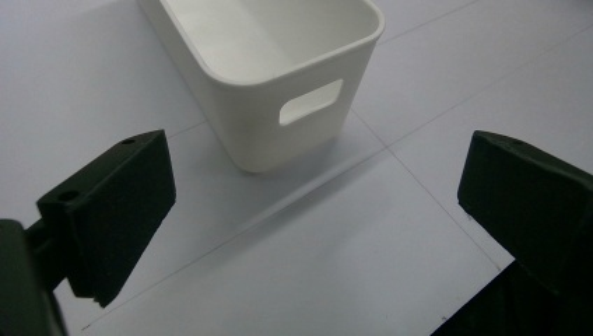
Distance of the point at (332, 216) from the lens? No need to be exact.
I'd say 20cm.

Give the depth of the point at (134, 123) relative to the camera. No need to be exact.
It's roughly 23cm from the lens.

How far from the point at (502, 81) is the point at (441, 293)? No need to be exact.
It comes to 20cm.

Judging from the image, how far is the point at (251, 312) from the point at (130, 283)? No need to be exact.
Close to 7cm.

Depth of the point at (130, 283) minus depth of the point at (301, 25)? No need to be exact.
Roughly -6cm.

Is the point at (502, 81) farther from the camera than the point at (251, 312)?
yes

